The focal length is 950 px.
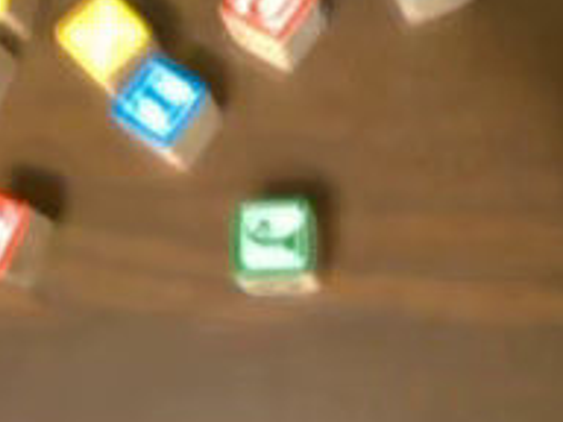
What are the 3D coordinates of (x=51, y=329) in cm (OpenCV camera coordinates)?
(-9.4, 4.9, 40.0)

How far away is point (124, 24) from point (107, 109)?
0.04 metres

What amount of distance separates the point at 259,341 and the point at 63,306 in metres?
0.08

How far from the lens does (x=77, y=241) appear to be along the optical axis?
0.41 m

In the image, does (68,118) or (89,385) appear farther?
(68,118)

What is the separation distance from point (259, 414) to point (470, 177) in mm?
127

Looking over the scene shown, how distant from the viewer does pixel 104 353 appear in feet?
1.29

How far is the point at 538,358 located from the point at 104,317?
0.575ft

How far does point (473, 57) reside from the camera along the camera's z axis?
40.0 centimetres

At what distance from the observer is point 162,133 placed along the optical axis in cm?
38.1

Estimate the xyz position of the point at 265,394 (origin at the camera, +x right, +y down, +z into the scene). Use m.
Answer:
(-0.006, 0.072, 0.378)

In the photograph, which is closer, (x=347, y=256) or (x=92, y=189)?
(x=347, y=256)

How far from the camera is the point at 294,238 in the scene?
1.184 ft

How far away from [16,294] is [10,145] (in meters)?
0.07

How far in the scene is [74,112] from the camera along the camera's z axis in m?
0.42

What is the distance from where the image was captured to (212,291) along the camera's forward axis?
0.39m

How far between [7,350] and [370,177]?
6.54 inches

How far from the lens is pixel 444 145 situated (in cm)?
39.2

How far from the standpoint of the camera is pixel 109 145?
417 mm

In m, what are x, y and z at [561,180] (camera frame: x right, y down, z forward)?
(0.114, -0.012, 0.380)
